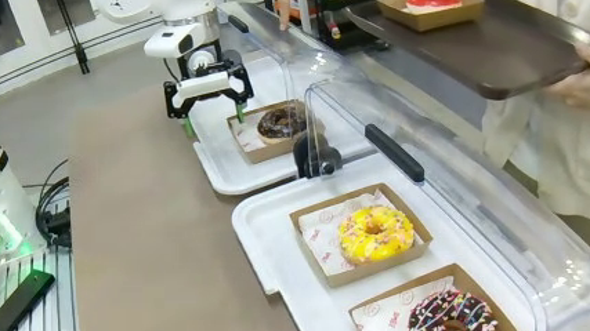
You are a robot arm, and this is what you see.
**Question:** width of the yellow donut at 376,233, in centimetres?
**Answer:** 9.2cm

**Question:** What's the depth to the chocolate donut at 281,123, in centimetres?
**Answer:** 85.0cm

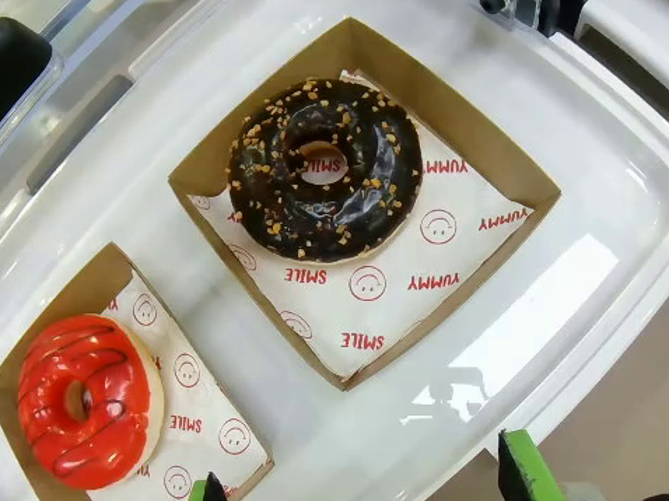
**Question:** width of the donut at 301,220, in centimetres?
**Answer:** 9.1cm

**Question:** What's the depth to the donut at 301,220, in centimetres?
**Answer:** 22.5cm

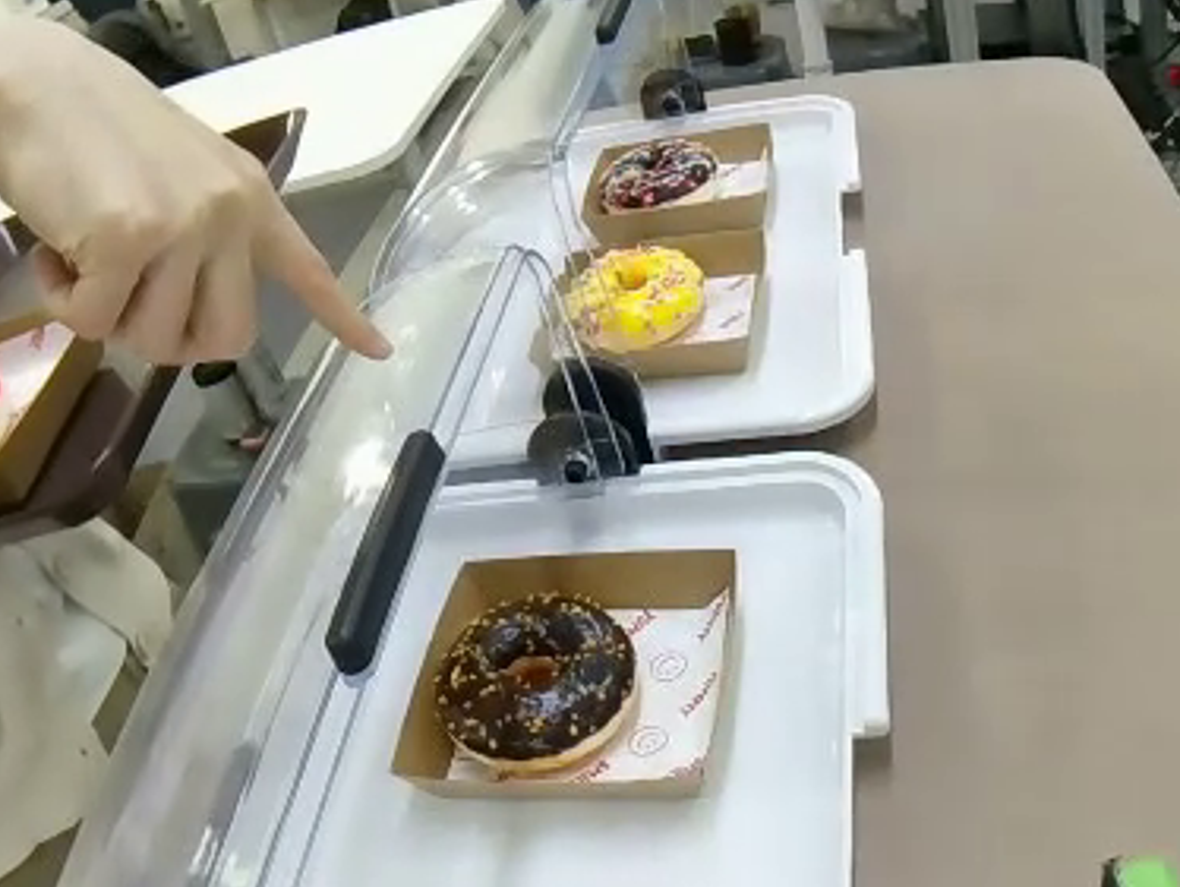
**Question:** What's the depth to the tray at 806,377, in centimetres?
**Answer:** 66.0cm

